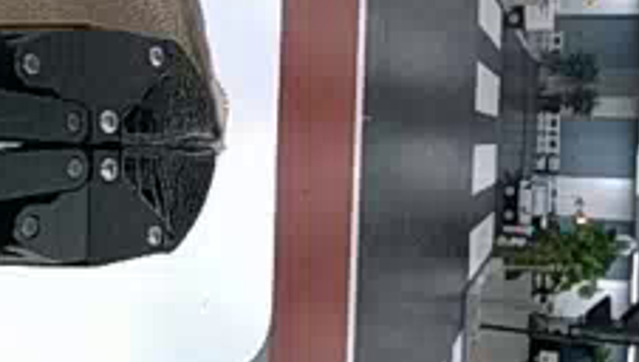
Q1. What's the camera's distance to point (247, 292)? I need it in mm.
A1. The depth is 546mm.

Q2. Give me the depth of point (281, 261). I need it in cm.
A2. It's roughly 255.2cm from the lens.

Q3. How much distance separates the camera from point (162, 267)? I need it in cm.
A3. About 44.5cm.

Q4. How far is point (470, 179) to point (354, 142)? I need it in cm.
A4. Looks like 356.3cm.

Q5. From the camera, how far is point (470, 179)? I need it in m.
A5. Maybe 6.489m.

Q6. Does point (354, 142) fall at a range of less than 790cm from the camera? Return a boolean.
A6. True

